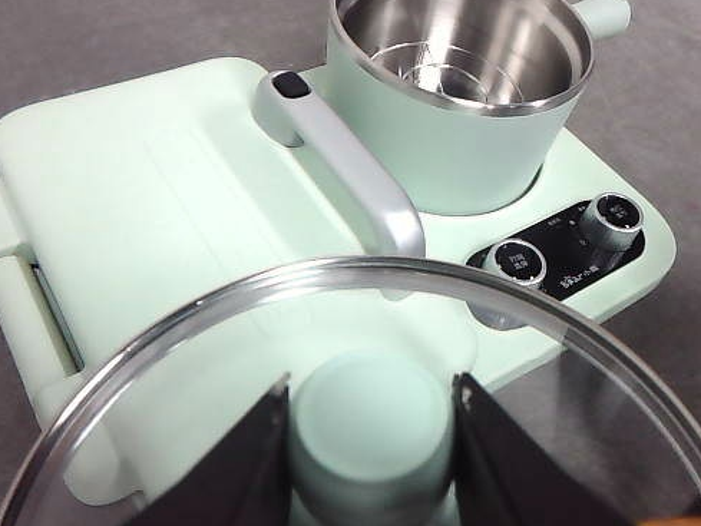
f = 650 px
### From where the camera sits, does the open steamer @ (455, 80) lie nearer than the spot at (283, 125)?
no

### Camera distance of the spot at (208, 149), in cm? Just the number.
36.2

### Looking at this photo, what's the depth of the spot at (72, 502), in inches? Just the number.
6.0

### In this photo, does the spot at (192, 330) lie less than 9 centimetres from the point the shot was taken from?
no

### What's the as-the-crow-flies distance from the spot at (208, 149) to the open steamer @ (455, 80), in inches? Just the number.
7.2

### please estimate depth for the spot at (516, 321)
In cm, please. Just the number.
18.9

